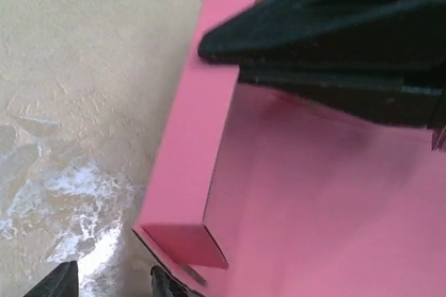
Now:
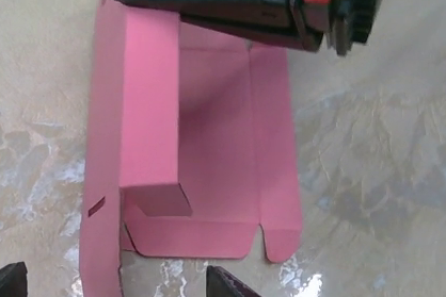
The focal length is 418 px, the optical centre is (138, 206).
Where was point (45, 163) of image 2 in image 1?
[32, 167]
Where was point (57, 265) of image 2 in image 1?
out of view
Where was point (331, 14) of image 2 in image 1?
moved
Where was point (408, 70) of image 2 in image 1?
hidden
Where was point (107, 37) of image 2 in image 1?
moved
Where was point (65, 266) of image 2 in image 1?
out of view
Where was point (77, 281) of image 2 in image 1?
out of view
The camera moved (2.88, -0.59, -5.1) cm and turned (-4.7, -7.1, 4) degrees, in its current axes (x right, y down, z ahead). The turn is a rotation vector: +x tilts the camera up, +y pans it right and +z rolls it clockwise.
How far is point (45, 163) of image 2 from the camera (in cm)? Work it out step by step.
In image 1: (32, 167)
Lens distortion: small
Corrected for the turn = (32, 167) rotated by (4.7, 7.1, -4) degrees = (81, 139)
Parallax in x = 81 − 45 = 36 px
Pixels from centre = 81 − 138 = -57 px
Depth = (focal length × move right − pixels from centre × move ahead) / parallax = (418 × 2.88 − (-57) × (-5.1)) / 36 = (1203.84 − 290.7) / 36 = 913.14 / 36 = 25.4 cm
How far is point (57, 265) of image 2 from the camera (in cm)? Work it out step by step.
In image 1: out of view, so can't triangulate
Depth by eye ≈ 23.3 cm
